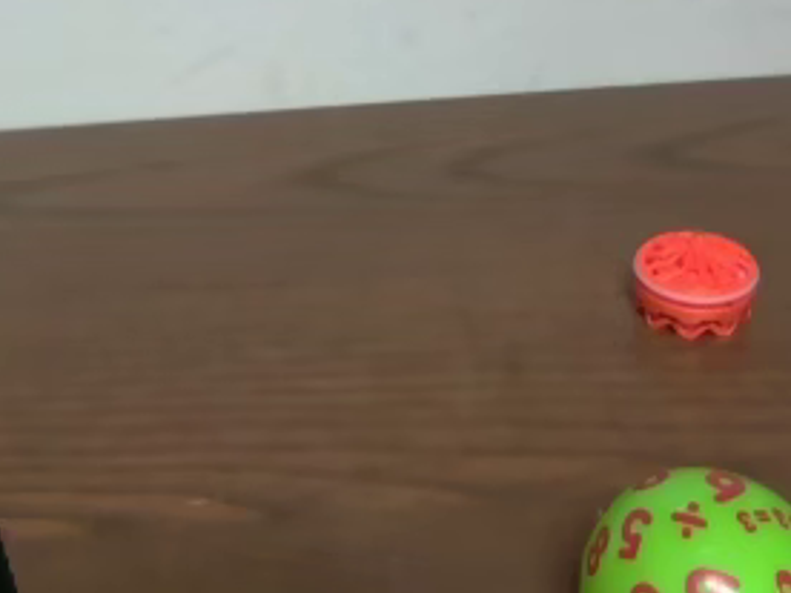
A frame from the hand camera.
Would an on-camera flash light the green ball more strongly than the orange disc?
yes
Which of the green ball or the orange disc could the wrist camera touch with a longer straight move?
the orange disc
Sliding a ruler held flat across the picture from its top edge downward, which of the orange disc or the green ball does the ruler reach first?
the orange disc
